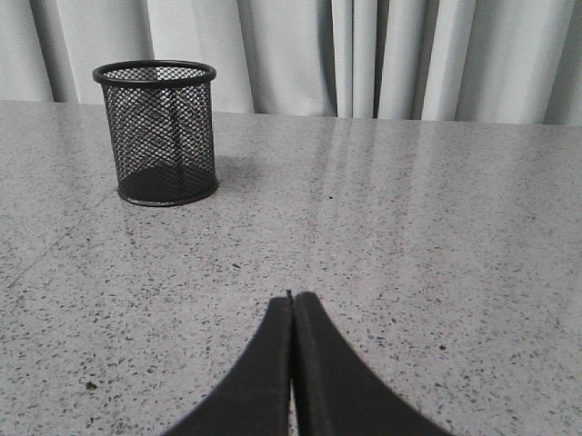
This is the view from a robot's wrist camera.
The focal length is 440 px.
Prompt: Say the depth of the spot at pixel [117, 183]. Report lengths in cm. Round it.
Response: Its depth is about 36 cm.

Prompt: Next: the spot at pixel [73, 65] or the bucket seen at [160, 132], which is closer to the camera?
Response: The bucket seen at [160, 132], by the look of it.

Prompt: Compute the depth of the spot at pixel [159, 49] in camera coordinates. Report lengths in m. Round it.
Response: The depth is 0.60 m.

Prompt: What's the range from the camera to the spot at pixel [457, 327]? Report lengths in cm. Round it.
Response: Around 23 cm.

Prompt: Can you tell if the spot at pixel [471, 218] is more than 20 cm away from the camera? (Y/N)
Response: Y

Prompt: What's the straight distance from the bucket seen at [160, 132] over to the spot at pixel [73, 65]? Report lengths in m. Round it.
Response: I'd say 0.38 m.

